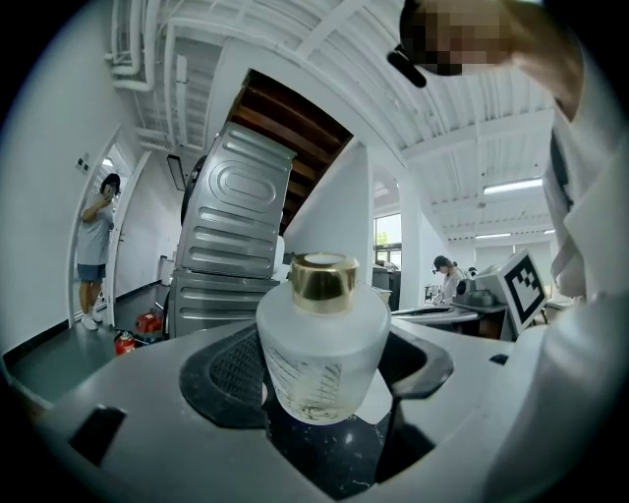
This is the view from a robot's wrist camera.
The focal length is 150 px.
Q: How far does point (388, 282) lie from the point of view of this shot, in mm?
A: ~1734 mm
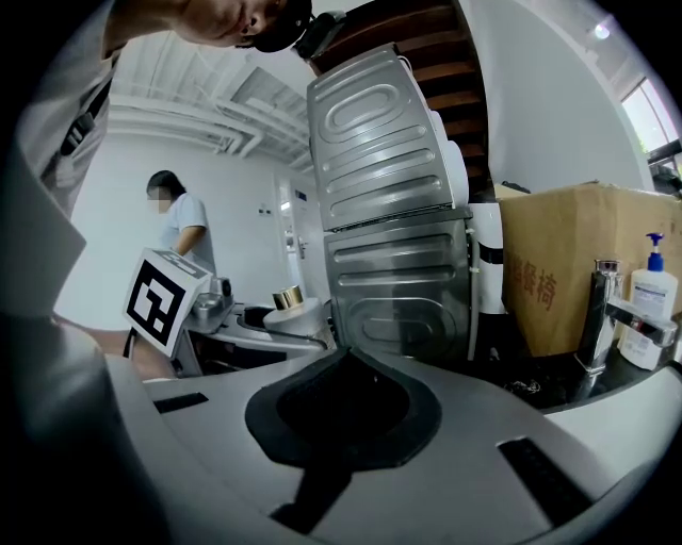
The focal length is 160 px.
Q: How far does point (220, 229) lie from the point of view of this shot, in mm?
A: ~1378 mm
